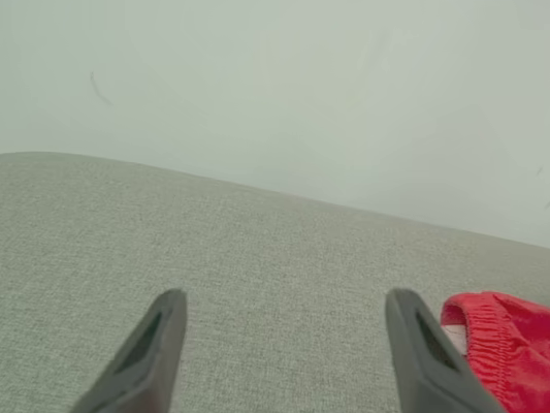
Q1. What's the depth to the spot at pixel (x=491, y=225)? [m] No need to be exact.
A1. It's 0.62 meters away.

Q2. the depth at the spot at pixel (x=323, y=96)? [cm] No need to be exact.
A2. Depth: 58 centimeters.

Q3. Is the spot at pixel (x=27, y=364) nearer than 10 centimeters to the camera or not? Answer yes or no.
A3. no

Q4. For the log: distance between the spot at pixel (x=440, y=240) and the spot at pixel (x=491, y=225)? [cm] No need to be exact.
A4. I'd say 25 centimeters.

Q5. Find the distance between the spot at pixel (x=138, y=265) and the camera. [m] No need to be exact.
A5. 0.29 meters, roughly.

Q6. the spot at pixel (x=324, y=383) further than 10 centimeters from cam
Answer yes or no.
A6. yes

